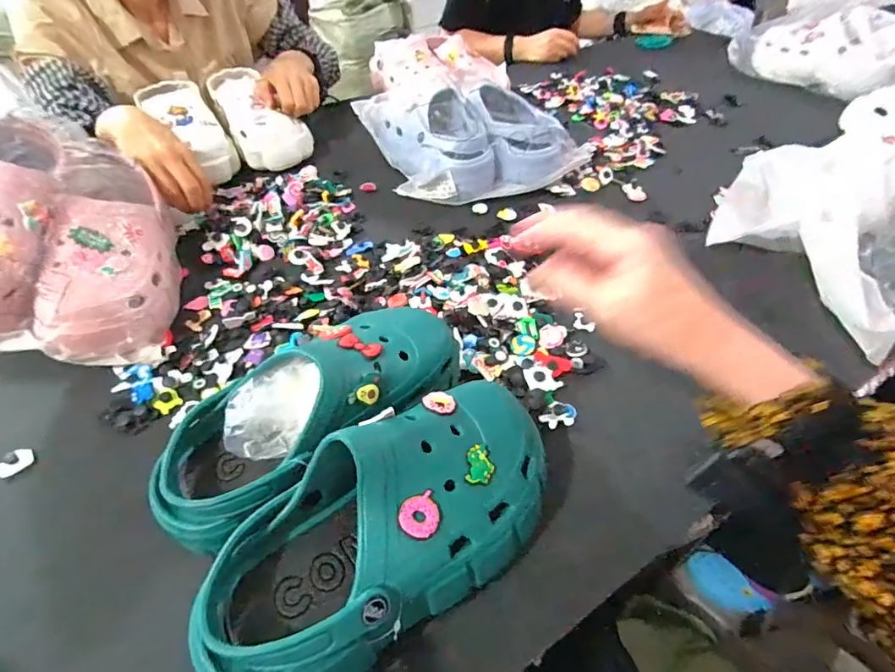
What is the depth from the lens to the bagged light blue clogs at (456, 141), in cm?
75.4
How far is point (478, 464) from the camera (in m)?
0.325
